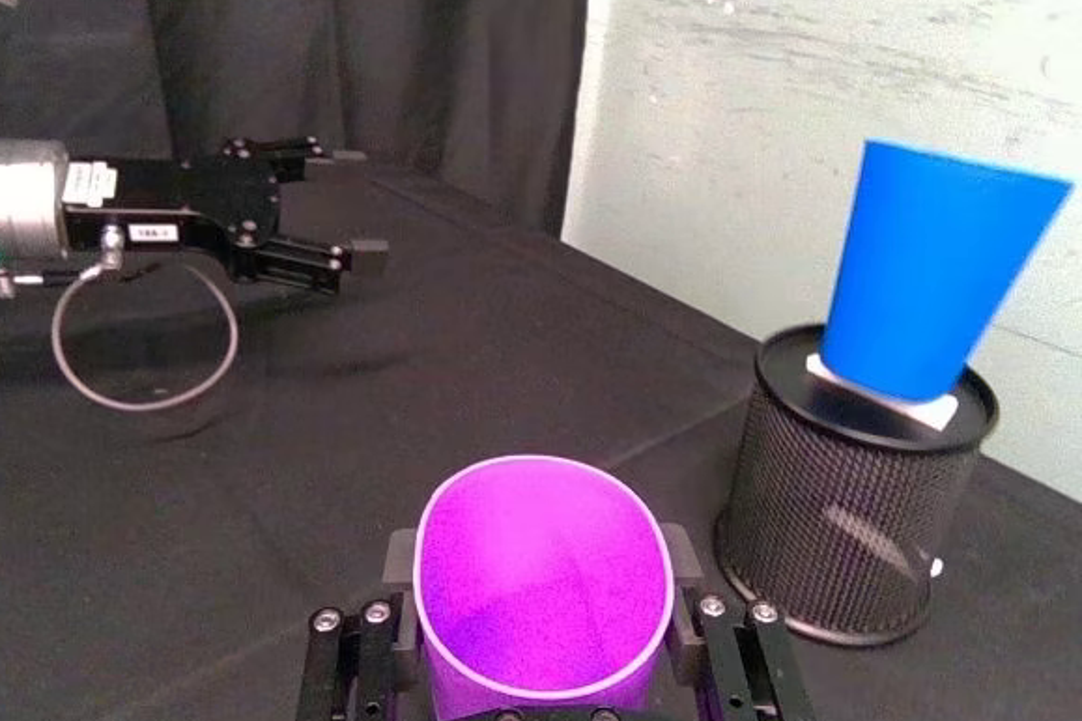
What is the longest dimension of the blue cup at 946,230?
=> 8.2 centimeters or so.
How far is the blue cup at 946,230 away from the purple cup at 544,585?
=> About 16.9 centimeters apart.
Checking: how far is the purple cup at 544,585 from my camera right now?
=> It's 17.0 centimeters away.
